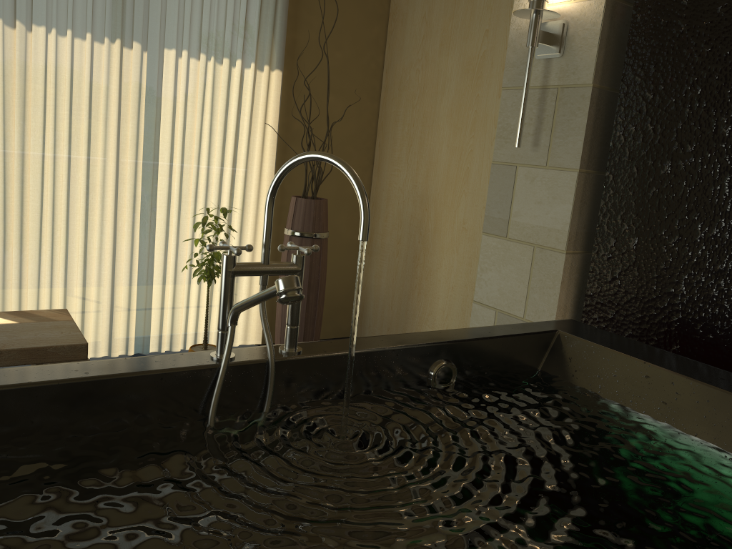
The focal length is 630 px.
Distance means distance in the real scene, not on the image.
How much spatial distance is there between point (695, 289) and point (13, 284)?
293cm

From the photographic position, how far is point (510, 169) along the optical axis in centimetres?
264

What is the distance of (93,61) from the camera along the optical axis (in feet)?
9.95

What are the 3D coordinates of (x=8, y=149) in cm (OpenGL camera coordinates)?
(-164, 53, -291)

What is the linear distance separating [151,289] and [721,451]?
2.79m

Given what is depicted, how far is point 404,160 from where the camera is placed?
3788 mm

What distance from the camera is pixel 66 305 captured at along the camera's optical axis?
10.5 ft

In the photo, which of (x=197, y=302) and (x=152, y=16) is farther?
(x=197, y=302)

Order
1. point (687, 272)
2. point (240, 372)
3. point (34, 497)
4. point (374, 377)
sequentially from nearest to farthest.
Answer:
1. point (34, 497)
2. point (240, 372)
3. point (374, 377)
4. point (687, 272)

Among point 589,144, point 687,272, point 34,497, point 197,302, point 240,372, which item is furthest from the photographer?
point 197,302

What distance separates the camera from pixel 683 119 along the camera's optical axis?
2.04m

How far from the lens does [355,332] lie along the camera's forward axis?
127cm

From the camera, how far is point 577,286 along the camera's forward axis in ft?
8.18

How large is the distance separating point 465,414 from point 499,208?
139cm

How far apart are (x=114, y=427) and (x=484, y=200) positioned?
2.37 m

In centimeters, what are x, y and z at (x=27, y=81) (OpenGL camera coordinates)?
(-155, 84, -290)

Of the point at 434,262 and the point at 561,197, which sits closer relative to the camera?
the point at 561,197

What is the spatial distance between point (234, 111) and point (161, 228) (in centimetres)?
75

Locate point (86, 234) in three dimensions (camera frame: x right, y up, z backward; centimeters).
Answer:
(-140, 15, -317)

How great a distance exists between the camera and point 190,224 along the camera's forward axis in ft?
11.4

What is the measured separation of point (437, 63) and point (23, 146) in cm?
215

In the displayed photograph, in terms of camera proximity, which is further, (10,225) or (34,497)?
(10,225)

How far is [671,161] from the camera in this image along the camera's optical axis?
207 centimetres
